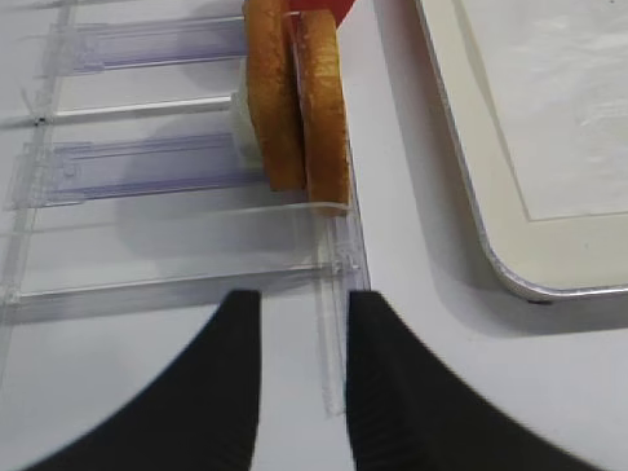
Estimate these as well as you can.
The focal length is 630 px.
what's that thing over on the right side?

it's a cream-coloured tray with rounded corners and a white sheet lying in it.

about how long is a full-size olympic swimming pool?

50 metres

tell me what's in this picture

a dark two-fingered gripper reaches over a pale surface with a clear plastic rack holding some orange-brown pieces and a bit of something red, next to a cream tray with a white sheet on it.

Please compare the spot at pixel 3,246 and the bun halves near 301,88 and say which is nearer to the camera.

bun halves near 301,88

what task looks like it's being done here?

it looks like a gripper is picking items from a clear rack or putting them into it, near a tray.

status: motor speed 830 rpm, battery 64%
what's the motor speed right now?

830 rpm

